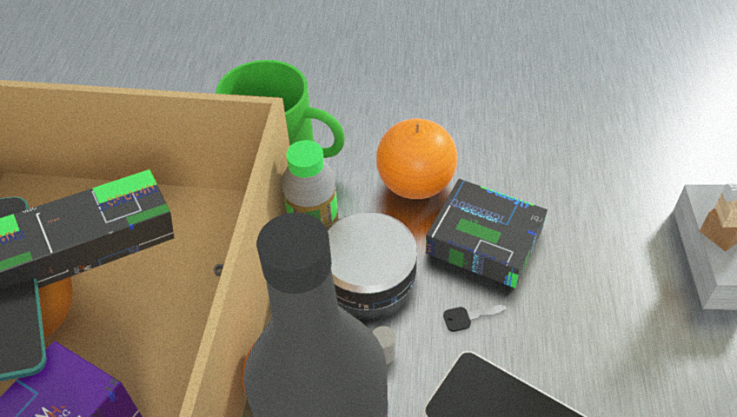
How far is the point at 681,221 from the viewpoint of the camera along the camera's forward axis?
26.68 inches

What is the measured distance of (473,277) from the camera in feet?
2.16

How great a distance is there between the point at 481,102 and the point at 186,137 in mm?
312

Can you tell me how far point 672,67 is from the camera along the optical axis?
825 millimetres

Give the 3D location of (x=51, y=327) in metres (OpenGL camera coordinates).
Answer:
(-0.252, -0.095, -0.599)

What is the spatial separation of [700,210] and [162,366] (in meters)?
0.47

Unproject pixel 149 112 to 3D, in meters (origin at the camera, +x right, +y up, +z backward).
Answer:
(-0.191, 0.084, -0.656)

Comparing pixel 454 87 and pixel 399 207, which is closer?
pixel 399 207

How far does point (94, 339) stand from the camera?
2.051ft

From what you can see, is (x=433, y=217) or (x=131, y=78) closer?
(x=433, y=217)

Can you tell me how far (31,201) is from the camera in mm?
723

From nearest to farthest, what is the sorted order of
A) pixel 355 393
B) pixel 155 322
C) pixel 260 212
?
pixel 355 393
pixel 260 212
pixel 155 322

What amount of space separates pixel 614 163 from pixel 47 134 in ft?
1.77

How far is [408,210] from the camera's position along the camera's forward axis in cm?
70.7

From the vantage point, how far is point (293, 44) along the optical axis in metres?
0.87

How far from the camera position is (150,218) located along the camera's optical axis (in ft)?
1.88

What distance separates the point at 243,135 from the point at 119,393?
24.8 cm
